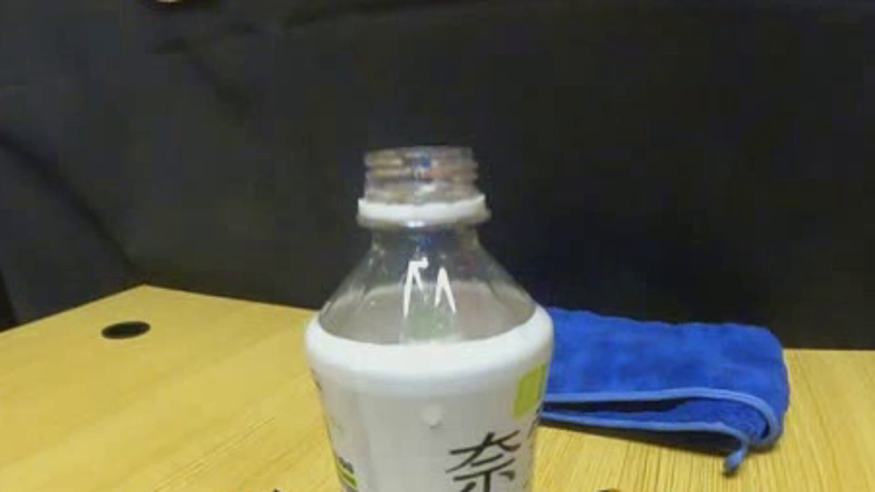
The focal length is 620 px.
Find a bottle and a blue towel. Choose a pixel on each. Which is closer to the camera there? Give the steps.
Bottle: at (430, 438), depth ≈ 11.8 cm
Blue towel: at (672, 376), depth ≈ 34.0 cm
Compare the depths: 11.8 < 34.0
Closer: bottle
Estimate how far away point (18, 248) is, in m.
0.815
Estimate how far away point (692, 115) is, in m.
0.384
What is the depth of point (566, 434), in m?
0.353
